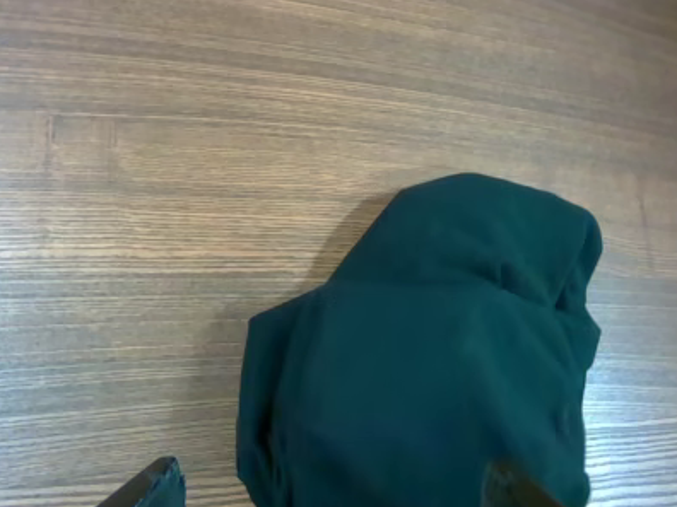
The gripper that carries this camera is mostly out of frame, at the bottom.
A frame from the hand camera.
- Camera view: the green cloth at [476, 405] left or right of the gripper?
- Right
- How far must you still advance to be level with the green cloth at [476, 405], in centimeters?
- Approximately 16.6 cm
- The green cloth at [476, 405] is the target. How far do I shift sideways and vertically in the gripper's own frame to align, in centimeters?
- 7.4 cm right, then 11.4 cm down
